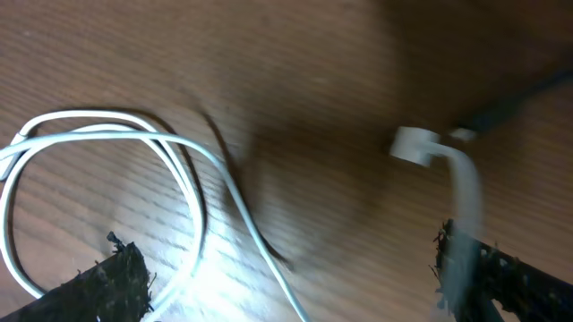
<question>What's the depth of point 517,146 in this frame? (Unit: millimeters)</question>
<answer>Somewhere near 138 millimeters.</answer>
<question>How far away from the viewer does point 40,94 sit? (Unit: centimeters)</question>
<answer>That's 14.5 centimeters.</answer>
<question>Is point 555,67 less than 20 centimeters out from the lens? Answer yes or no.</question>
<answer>yes</answer>
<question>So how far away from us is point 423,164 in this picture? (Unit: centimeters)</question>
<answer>Approximately 14.0 centimeters.</answer>
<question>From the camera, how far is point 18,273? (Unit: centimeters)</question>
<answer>15.1 centimeters, roughly.</answer>
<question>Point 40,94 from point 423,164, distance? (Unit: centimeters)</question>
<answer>About 19.3 centimeters.</answer>
